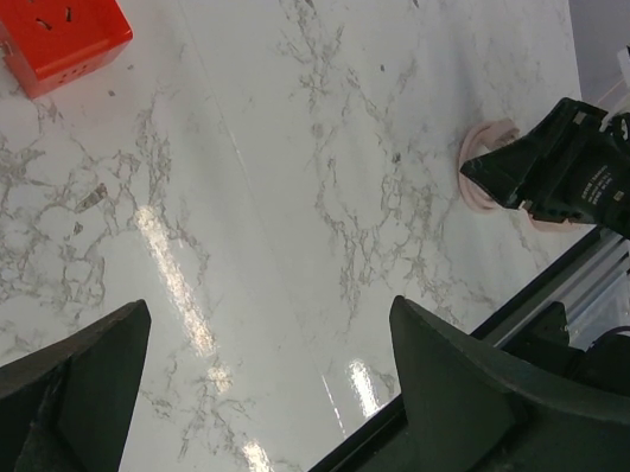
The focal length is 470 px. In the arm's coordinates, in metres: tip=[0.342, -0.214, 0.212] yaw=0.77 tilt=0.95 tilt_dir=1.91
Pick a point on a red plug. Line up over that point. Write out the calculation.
Red plug: pixel (58, 26)
Going straight down, the gripper lands at: (125, 265)
Error right in the picture ≈ -0.045 m
Error up in the picture ≈ 0.130 m
Picture right, in the arm's axes = (cos(yaw), sin(yaw)) = (cos(0.77), sin(0.77)) = (0.718, 0.696)
Picture up, in the arm's axes = (-sin(yaw), cos(yaw)) = (-0.696, 0.718)
Move = error right × picture right + error up × picture up = -0.045 × (0.718, 0.696) + 0.130 × (-0.696, 0.718) = (-0.123, 0.062) m
New position = tip + move = (0.342, -0.214) + (-0.123, 0.062) = (0.219, -0.152) m
Length of the move = √((-0.123)² + 0.062²) = 0.138 m
Lined up before moving (within 0.02 m)? 0.138 ≥ 0.02, so no
